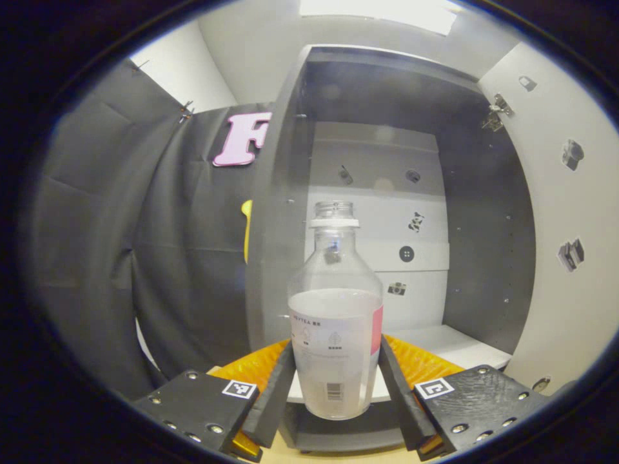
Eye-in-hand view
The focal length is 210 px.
Relative to the camera, the white back panel at pixel (376, 193) sits at a depth of 489 mm.
The point at (329, 105) has a depth from the camera of 433 mm.
Compared with the point at (427, 159), the point at (194, 146) is farther from the lens by 294 mm.
